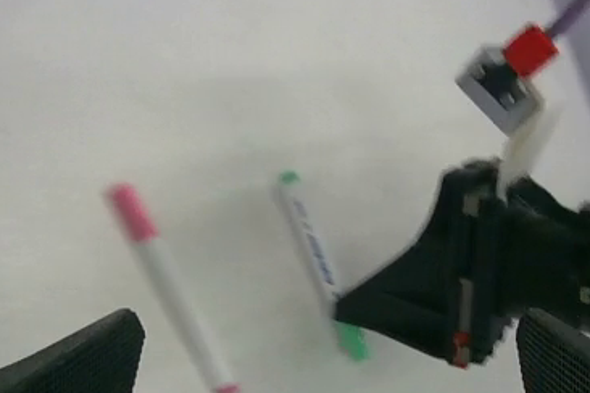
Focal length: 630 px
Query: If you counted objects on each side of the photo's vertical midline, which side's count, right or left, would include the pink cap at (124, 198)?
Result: Left
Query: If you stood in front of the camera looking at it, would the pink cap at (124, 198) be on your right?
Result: Yes
